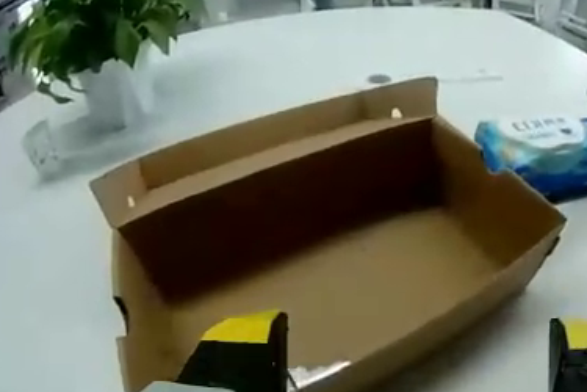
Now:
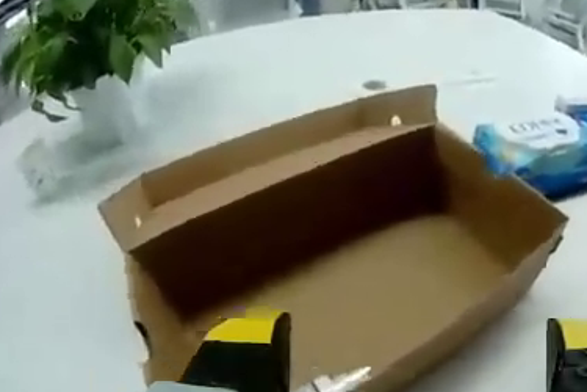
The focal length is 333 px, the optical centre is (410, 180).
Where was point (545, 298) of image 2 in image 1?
[541, 297]
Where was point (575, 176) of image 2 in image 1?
[578, 177]
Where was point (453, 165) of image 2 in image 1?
[451, 159]
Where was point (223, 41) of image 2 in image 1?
[232, 32]
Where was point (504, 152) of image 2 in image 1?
[506, 150]
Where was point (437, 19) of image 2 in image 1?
[447, 17]
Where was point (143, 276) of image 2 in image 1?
[128, 253]
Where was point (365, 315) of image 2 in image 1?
[354, 307]
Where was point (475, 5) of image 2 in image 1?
[488, 6]
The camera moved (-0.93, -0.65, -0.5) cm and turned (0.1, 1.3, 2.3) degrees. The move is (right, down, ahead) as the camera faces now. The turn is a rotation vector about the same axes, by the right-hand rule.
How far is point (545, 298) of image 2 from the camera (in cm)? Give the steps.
Same point in image 1: (541, 297)
Lens distortion: too large to triangulate
Depth ≈ 27.2 cm
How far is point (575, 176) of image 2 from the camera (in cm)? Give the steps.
Same point in image 1: (578, 177)
Lens distortion: too large to triangulate
Depth ≈ 36.5 cm
